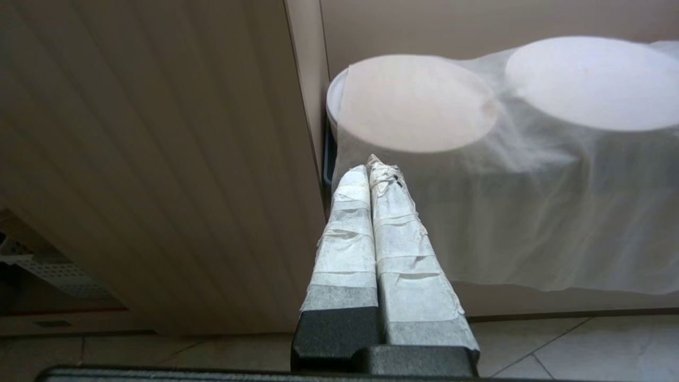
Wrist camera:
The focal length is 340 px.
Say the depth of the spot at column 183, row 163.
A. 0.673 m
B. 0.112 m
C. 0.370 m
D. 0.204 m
C.
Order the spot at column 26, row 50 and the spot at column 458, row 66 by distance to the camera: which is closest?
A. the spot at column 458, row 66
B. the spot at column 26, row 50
B.
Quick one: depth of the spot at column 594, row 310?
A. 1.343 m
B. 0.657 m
B.
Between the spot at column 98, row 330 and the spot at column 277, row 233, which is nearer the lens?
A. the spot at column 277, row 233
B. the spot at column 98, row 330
A.
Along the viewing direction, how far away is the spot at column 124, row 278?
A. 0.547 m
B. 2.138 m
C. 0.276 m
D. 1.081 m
A.
